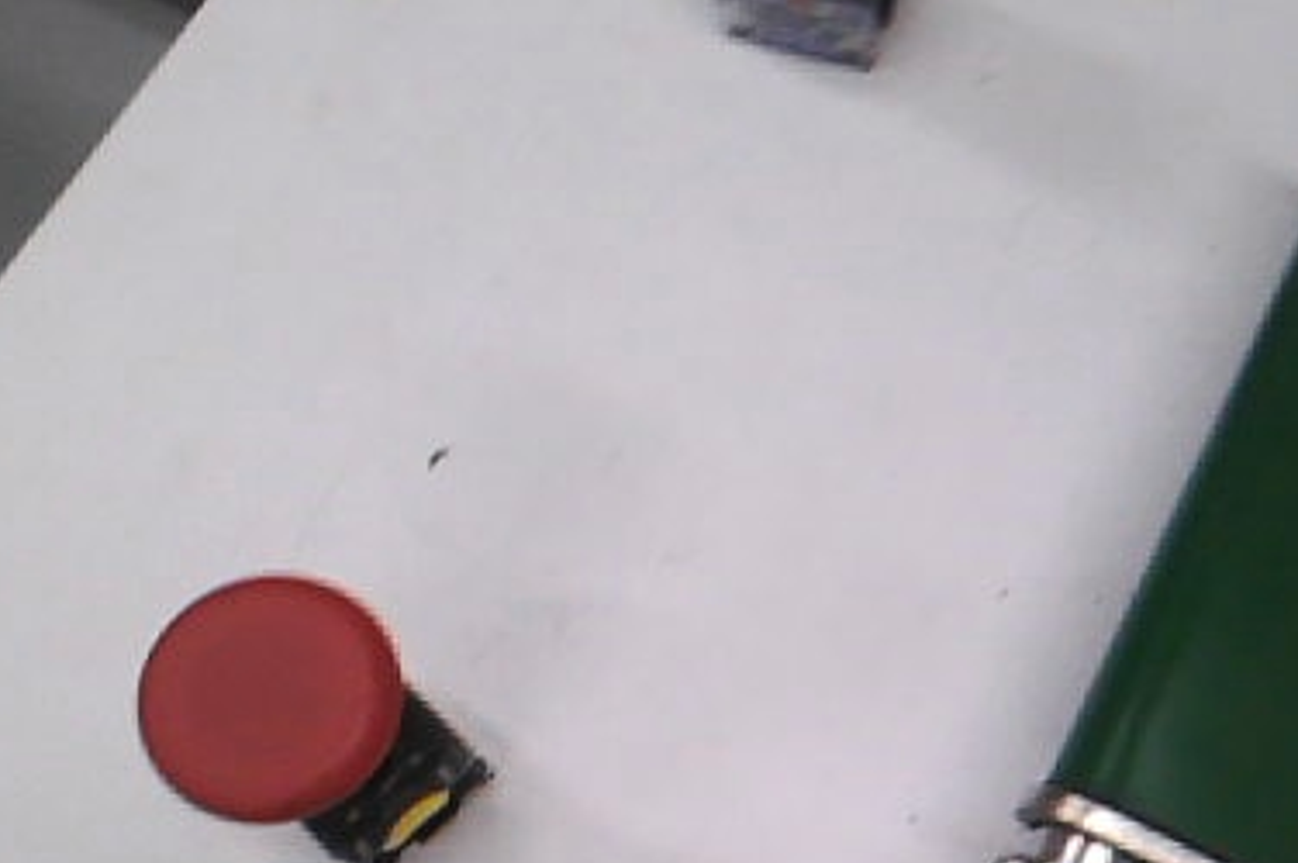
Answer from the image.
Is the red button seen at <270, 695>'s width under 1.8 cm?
no
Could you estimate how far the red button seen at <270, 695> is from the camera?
about 25.2 cm
